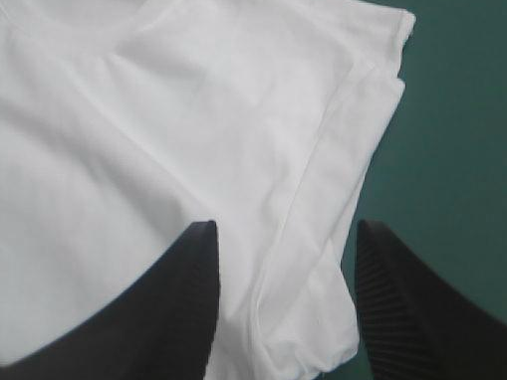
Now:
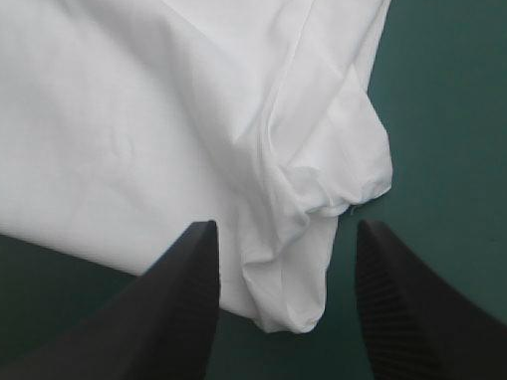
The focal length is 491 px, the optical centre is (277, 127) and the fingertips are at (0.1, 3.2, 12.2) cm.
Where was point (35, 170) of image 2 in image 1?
[56, 322]
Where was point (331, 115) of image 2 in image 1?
[310, 284]
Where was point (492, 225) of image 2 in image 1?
out of view
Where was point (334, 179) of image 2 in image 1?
[309, 347]
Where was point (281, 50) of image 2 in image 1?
[270, 228]
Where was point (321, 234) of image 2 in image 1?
out of view
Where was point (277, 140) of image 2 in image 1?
[263, 317]
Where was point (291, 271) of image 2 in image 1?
out of view
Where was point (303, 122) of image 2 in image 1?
[286, 295]
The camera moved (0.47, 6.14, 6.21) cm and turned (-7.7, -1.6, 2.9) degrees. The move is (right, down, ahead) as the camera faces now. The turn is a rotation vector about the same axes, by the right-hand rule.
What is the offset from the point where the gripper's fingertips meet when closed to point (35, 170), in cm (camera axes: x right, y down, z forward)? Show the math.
Same point in image 1: (56, 322)
Lens distortion: small
With the camera's turn undone = (56, 322) rotated by (7.7, 1.6, -2.9) degrees = (89, 257)
Parallax in y = 257 − 170 = 87 px
Pixels from centre = 257 − 127 = 130 px
Depth = (focal length × move down − pixels from centre × move ahead) / parallax = (491 × 6.14 − 130 × 6.21) / 87 = (3014.74 − 807.3) / 87 = 2207.44 / 87 = 25.4 cm
Right of the camera ≈ -12.3 cm
Down from the camera ≈ 2.2 cm
From the fingertips = (right, down, depth) − fingertips = (-12.3, 2.2, 25.4) − (0.1, 3.2, 12.2) = (-12.4, -1.0, 13.2) cm
Between the fingers? no
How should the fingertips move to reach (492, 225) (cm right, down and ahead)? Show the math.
Same point in image 1: out of view, so can't triangulate
Depth ≈ 23.6 cm
Right of the camera = (x − centre x) × depth / focal length = (492 − 277) × 23.6 / 491 = 10.3 cm
Down from the camera = (y − centre y) × depth / focal length = (225 − 127) × 23.6 / 491 = 4.7 cm
From the fingertips = (right, down, depth) − fingertips = (10.3, 4.7, 23.6) − (0.1, 3.2, 12.2) = (10.2, 1.5, 11.4) cm
Between the fingers? no
